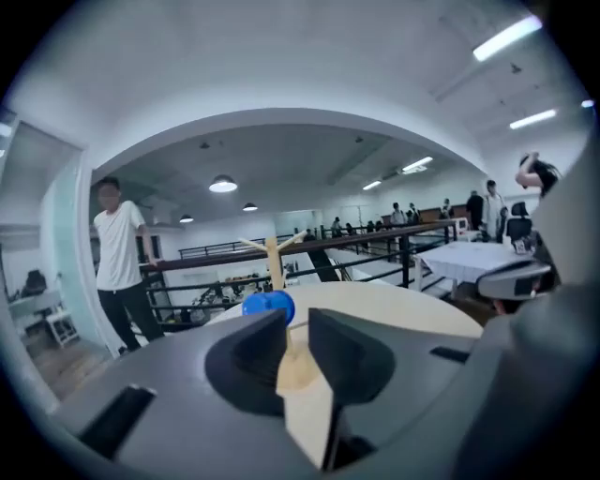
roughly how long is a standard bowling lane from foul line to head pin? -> About 18 m (60 ft)
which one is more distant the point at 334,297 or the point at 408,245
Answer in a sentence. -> The more distant is the point at 408,245.
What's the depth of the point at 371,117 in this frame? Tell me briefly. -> Depth: 1068 millimeters.
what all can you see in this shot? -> A wooden rack with pegs, a blue object, a round table, dark railings, a table with a white cloth, ceiling lights and several people.
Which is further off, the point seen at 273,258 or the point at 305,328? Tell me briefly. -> Probably the point at 305,328.
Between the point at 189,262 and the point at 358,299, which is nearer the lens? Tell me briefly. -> The point at 358,299, it seems.
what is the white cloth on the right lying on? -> The white cloth is on a table.
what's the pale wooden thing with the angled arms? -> It looks like a mug tree, a wooden stand with pegs for hanging cups.
